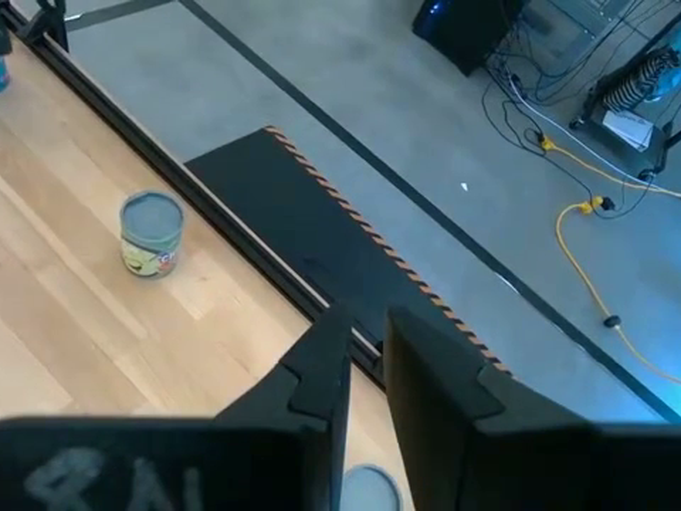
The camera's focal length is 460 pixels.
Q: Work out how far the spot at pixel (250, 46) is from the camera's viewpoint. Use meters. Just the number.
A: 2.1
Q: Quick one: the spot at pixel (598, 216) or the spot at pixel (385, 196), which is farther out from the camera?
A: spot at pixel (598, 216)
Q: whether the spot at pixel (395, 287) is farther from the viewer than the spot at pixel (617, 128)
(yes/no)
A: no
Q: hey which is further back, the spot at pixel (620, 385) or the spot at pixel (111, 161)
A: spot at pixel (620, 385)
